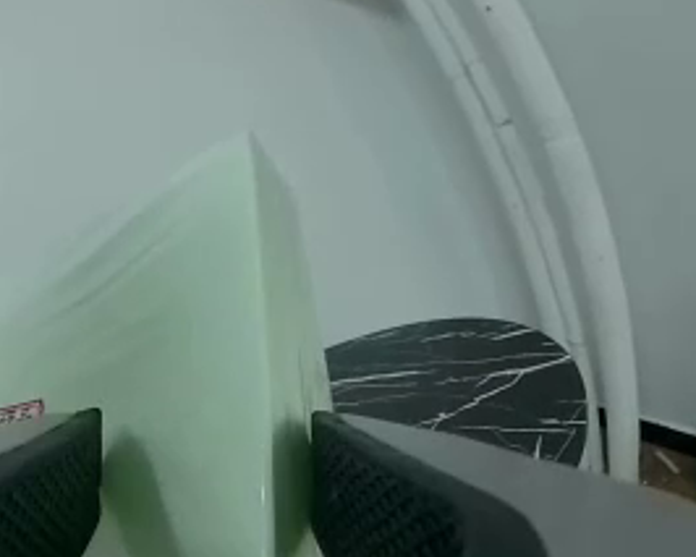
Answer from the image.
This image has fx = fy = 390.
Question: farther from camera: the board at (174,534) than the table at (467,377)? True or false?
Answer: false

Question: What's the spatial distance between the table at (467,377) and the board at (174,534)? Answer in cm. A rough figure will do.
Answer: 69 centimetres

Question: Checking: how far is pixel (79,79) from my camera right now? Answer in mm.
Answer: That's 801 millimetres.

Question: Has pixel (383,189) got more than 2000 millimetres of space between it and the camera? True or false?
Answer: false

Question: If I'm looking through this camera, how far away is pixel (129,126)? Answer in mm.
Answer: Depth: 871 millimetres.

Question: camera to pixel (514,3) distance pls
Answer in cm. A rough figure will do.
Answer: About 73 centimetres.

